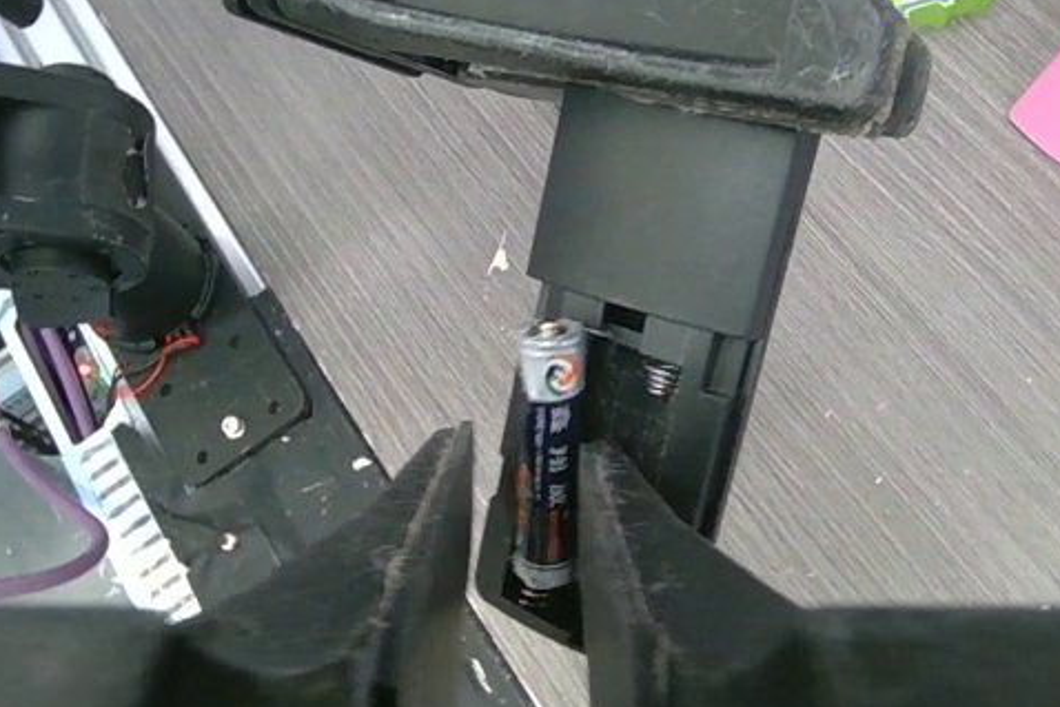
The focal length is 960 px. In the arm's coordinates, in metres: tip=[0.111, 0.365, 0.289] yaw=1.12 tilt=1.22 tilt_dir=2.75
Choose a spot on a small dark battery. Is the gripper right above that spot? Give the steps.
Small dark battery: at (553, 346)
Going straight down, the gripper lands at: (522, 457)
Gap right in the picture ≈ 0.007 m
Gap up in the picture ≈ 0.013 m
Picture right, in the arm's axes = (cos(yaw), sin(yaw)) = (cos(1.12), sin(1.12)) = (0.436, 0.900)
Picture up, in the arm's axes = (-sin(yaw), cos(yaw)) = (-0.900, 0.436)
Move = gap right * picture right + gap up * picture up = 0.007 * (0.436, 0.900) + 0.013 * (-0.900, 0.436) = (-0.009, 0.012) m
New position = tip + move = (0.111, 0.365) + (-0.009, 0.012) = (0.102, 0.377) m
Length of the move = sqrt((-0.009)^2 + 0.012^2) = 0.015 m
Lined up (within 0.02 m)? 0.015 < 0.02, so yes
